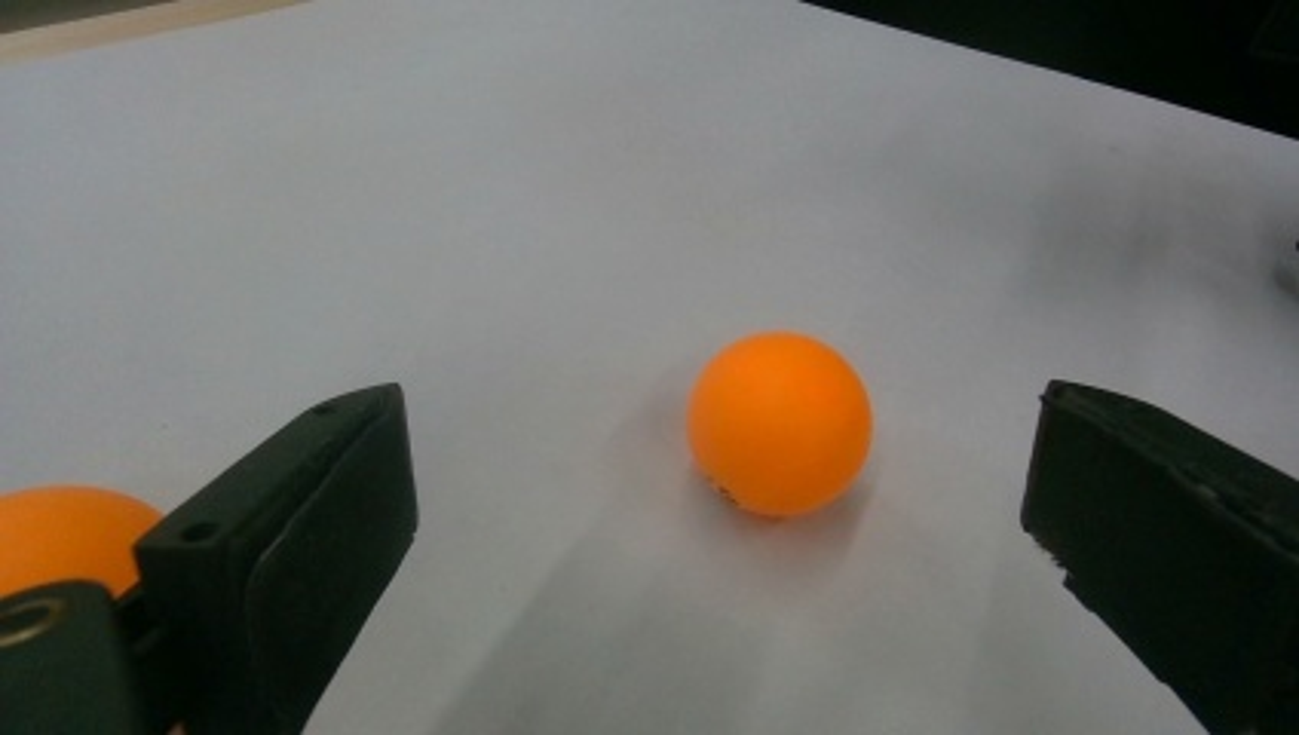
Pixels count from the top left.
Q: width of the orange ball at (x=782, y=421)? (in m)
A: approximately 0.037 metres
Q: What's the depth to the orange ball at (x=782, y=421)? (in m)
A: approximately 0.131 metres
